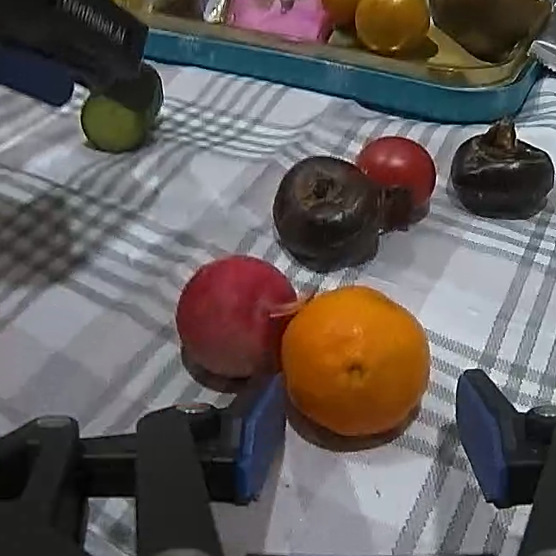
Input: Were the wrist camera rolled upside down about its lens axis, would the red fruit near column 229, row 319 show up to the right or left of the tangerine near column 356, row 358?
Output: right
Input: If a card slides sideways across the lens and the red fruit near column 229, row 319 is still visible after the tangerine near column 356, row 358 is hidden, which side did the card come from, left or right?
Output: right
